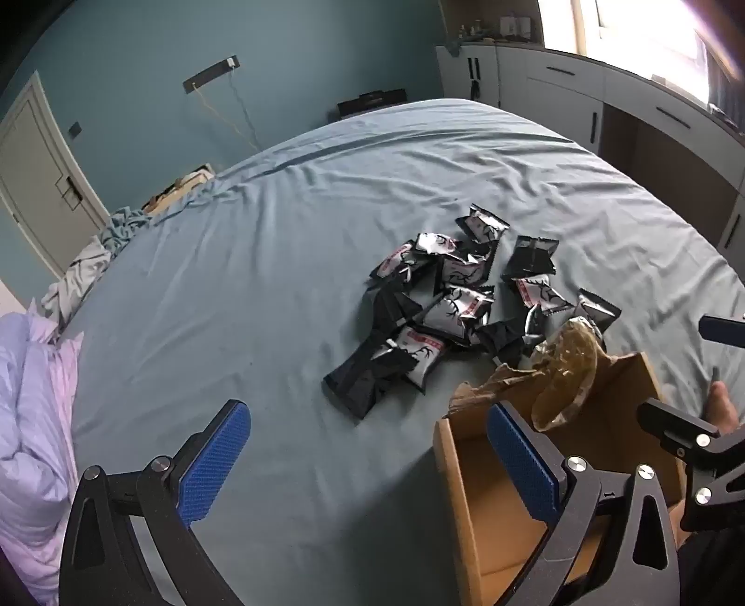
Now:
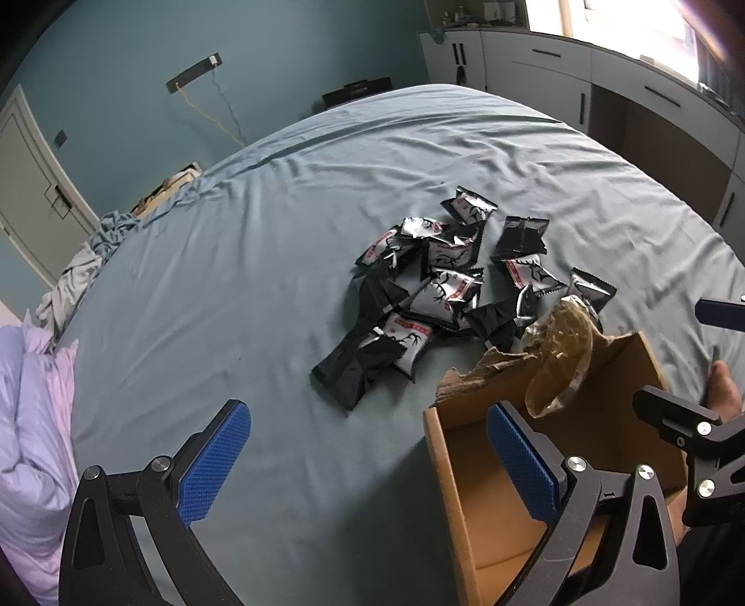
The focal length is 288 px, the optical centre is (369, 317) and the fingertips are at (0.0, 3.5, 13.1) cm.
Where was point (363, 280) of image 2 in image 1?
[378, 293]
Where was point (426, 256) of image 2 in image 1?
[440, 272]
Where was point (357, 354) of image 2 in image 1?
[370, 365]
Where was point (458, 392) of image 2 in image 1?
[470, 405]
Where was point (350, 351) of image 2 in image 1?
[363, 361]
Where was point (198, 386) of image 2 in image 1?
[208, 388]
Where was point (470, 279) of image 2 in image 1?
[481, 297]
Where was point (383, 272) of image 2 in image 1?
[398, 286]
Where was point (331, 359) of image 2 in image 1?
[343, 368]
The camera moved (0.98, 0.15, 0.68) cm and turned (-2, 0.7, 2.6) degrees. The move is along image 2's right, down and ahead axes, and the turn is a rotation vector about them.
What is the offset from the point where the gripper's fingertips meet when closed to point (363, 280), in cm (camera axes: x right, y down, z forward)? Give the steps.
Match in image 1: (378, 293)
Lens distortion: small
Corrected for the turn = (378, 293) rotated by (2, -0.7, -2.6) degrees = (373, 283)
Shift in x = 373 - 363 = 10 px
Pixels from centre = 373 - 369 = 4 px
Depth = (focal length * move right - pixels from centre * move ahead) / shift = (288 * 0.98 - 4 * 0.68) / 10 = (282.24 - 2.72) / 10 = 279.52 / 10 = 28.0 cm
Right of the camera = (x - centre x) * depth / focal length = (363 - 369) * 28.0 / 288 = -0.6 cm
Down from the camera = (y - centre y) * depth / focal length = (280 - 317) * 28.0 / 288 = -3.6 cm
Offset = (right, down, depth) - fingertips = (-0.6, -3.6, 28.0) - (0.0, 3.5, 13.1) = (-0.6, -7.1, 14.9) cm
If I closed now, would that point be between the fingertips? no
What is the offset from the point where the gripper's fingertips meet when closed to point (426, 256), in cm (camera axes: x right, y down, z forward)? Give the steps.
Match in image 1: (440, 272)
Lens distortion: small
Corrected for the turn = (440, 272) rotated by (2, -0.7, -2.6) degrees = (434, 259)
Shift in x = 434 - 426 = 8 px, too small to triangulate
Depth ≈ 26.7 cm
Right of the camera ≈ 5.5 cm
Down from the camera ≈ -5.9 cm
Offset = (right, down, depth) - fingertips = (5.5, -5.9, 26.7) - (0.0, 3.5, 13.1) = (5.5, -9.4, 13.6) cm
If I closed now, would that point be between the fingertips? no
